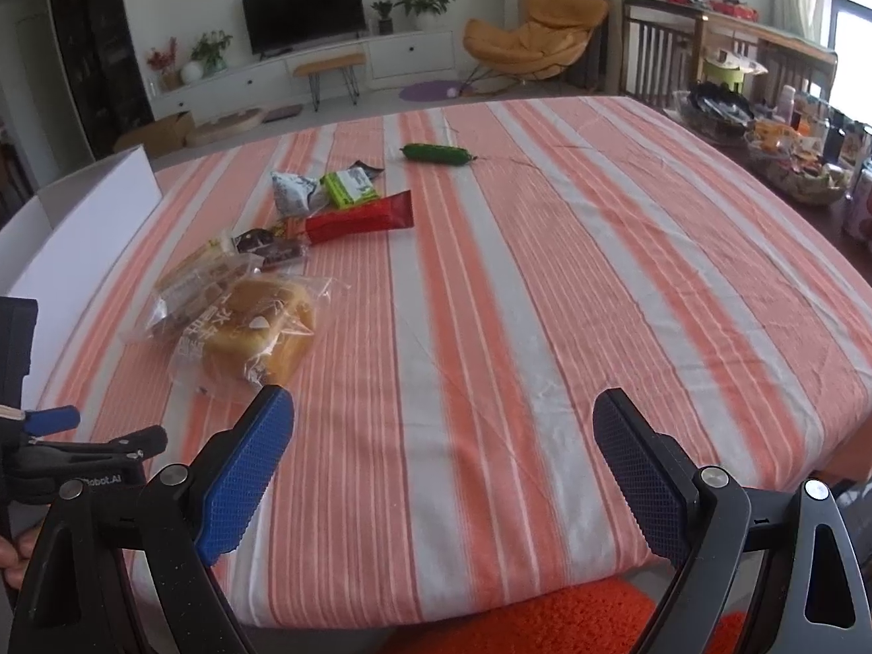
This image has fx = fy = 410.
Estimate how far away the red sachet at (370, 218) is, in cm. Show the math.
True size: about 10.5 cm
Edges: (307, 235), (412, 208)
Size in pixels = sqrt((412 - 307)^2 + (235 - 208)^2) = 108 px
Depth = focal length * true size / size in pixels = 410 * 10.5 / 108 = 39.9 cm
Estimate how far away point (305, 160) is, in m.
0.57
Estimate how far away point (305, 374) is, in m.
0.27
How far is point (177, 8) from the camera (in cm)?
207.8
